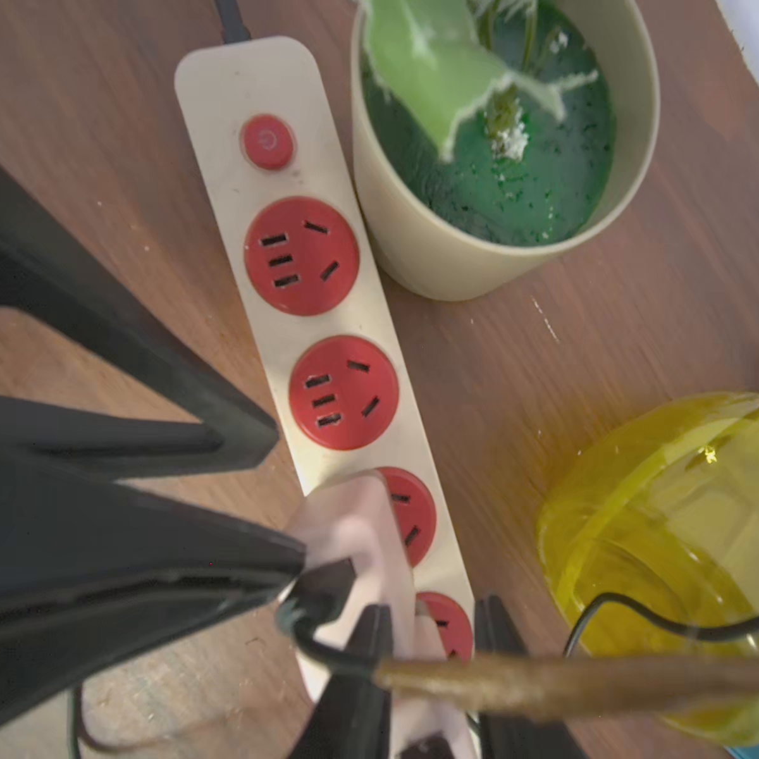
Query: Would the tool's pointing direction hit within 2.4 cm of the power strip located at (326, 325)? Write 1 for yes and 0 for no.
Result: 0
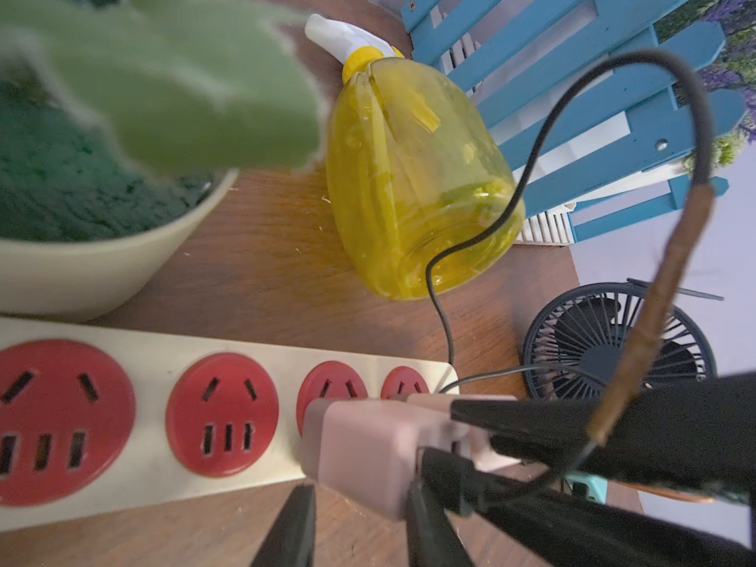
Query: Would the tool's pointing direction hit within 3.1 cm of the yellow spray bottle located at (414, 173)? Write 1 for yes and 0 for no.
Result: 0
